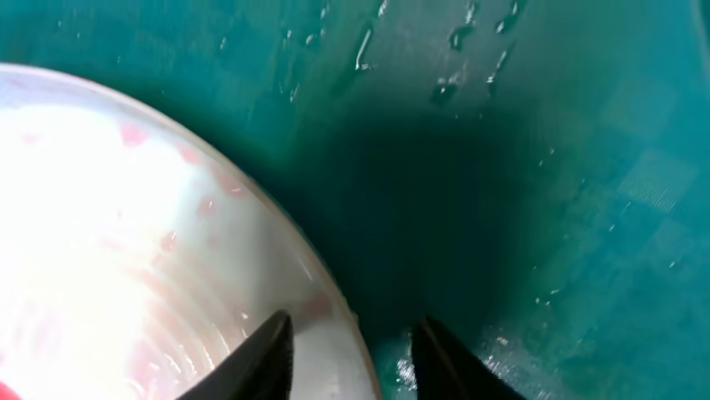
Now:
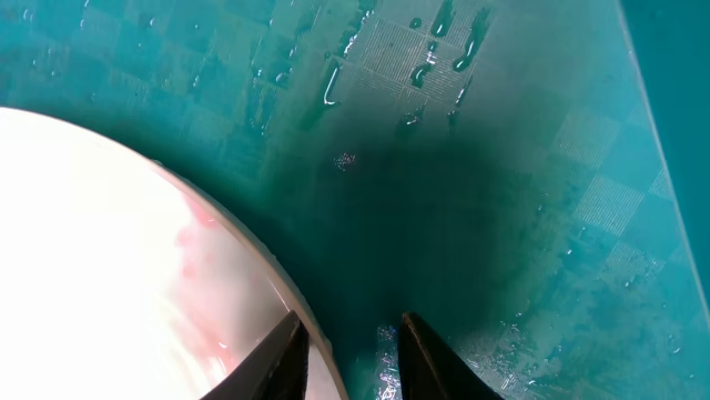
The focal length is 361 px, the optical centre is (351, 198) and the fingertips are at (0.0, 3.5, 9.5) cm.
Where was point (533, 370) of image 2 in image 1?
[565, 350]
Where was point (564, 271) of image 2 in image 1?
[604, 248]
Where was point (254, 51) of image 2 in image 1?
[284, 11]
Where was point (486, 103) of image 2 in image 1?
[529, 68]
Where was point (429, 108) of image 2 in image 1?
[467, 73]
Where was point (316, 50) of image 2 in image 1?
[350, 10]
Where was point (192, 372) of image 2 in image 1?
[213, 339]
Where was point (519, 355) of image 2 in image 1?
[552, 334]
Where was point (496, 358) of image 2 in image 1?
[526, 336]
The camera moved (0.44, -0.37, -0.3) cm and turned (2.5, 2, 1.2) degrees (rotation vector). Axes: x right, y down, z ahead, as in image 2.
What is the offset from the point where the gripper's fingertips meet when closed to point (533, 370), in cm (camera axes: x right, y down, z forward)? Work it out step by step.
Match in image 1: (565, 350)
Lens distortion: small
Without the rotation = (565, 350) rotated by (-2.5, -2, -1.2) degrees = (555, 361)
Parallax in x = 555 − 533 = 22 px
Pixels from centre = 555 − 351 = 204 px
Depth = (focal length × move right − pixels from centre × move ahead) ÷ parallax = (361 × 0.44 − 204 × (-0.3)) ÷ 22 = (158.84 − (-61.2)) ÷ 22 = 220.04 ÷ 22 = 10.0 cm
Right of the camera = (x − centre x) × depth ÷ focal length = (533 − 351) × 10.0 ÷ 361 = 5.0 cm
Down from the camera = (y − centre y) × depth ÷ focal length = (370 − 198) × 10.0 ÷ 361 = 4.8 cm
From the fingertips = (right, down, depth) − fingertips = (5.0, 4.8, 10.0) − (0.0, 3.5, 9.5) = (5.0, 1.3, 0.5) cm
Would the fingertips close on that exact spot? no
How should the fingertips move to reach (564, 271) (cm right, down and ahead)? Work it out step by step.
Match in image 1: (604, 248)
Lens distortion: small
Without the rotation = (604, 248) rotated by (-2.5, -2, -1.2) degrees = (588, 258)
Parallax in x = 588 − 564 = 24 px
Pixels from centre = 588 − 351 = 237 px
Depth = (focal length × move right − pixels from centre × move ahead) ÷ parallax = (361 × 0.44 − 237 × (-0.3)) ÷ 24 = (158.84 − (-71.1)) ÷ 24 = 229.94 ÷ 24 = 9.6 cm
Right of the camera = (x − centre x) × depth ÷ focal length = (564 − 351) × 9.6 ÷ 361 = 5.7 cm
Down from the camera = (y − centre y) × depth ÷ focal length = (271 − 198) × 9.6 ÷ 361 = 1.9 cm
From the fingertips = (right, down, depth) − fingertips = (5.7, 1.9, 9.6) − (0.0, 3.5, 9.5) = (5.7, -1.6, 0.1) cm
Would the fingertips close on that exact spot? no
